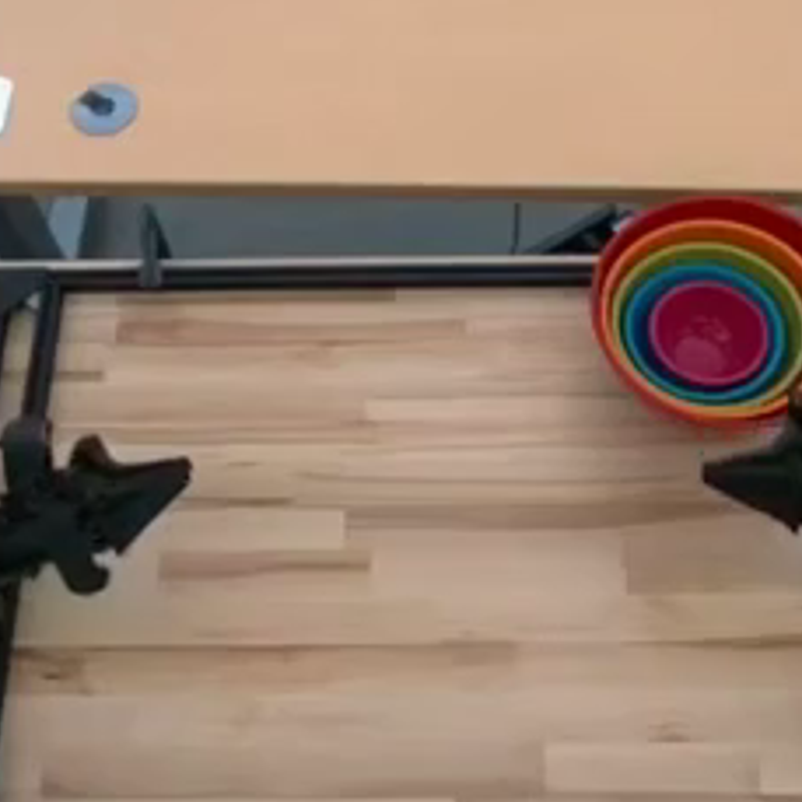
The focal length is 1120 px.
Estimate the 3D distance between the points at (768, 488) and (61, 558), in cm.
52.3
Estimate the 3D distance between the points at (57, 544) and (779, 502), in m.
0.531
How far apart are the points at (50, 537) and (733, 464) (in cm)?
50.5
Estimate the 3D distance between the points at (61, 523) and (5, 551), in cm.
9.3
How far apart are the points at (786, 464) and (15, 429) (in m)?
0.580
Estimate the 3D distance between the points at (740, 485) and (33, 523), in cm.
54.0
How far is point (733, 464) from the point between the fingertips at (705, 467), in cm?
2.3
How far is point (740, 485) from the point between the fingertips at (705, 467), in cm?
3.0
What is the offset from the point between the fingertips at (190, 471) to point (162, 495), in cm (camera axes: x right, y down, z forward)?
-1.7, 1.8, -2.1
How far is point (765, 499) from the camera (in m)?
0.851
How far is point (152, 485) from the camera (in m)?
0.855
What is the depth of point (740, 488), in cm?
85.5
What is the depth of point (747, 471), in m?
0.845
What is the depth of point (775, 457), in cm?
86.8
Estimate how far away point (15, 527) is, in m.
0.847
